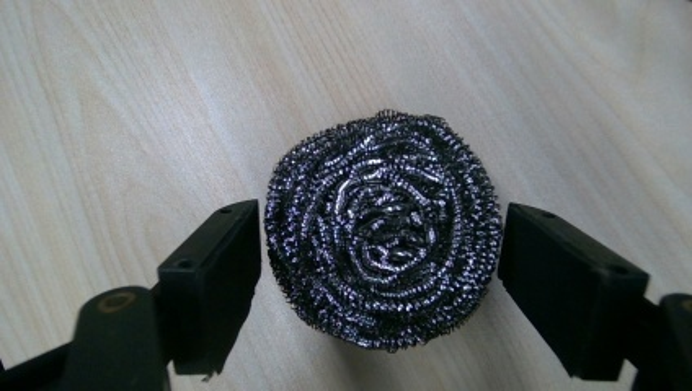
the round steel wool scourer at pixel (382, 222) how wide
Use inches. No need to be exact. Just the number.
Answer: 2
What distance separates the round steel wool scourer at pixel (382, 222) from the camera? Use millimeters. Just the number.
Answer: 78
